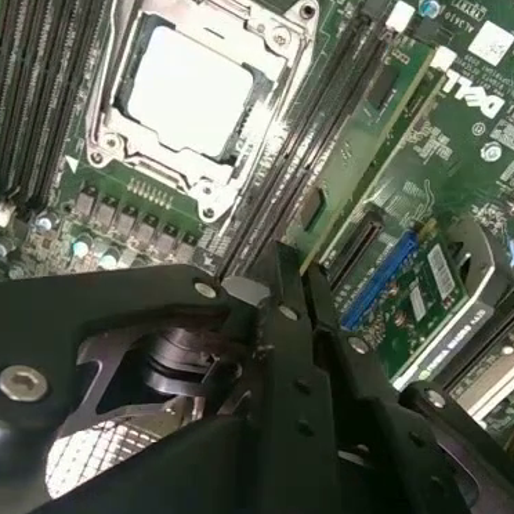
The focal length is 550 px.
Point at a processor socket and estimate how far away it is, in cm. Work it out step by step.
Pixel: (202, 71)
Opposite edges: (98, 77), (283, 115)
Size in the image = √((283 - 98)² + (115 - 77)²) = 189 px
Physical size ≈ 7.8 cm
Distance from the camera = focal length · physical size / size in the image = 550 · 7.8 / 189 = 22.7 cm
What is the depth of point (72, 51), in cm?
22.2
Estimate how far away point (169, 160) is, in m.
0.239
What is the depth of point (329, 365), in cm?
13.0
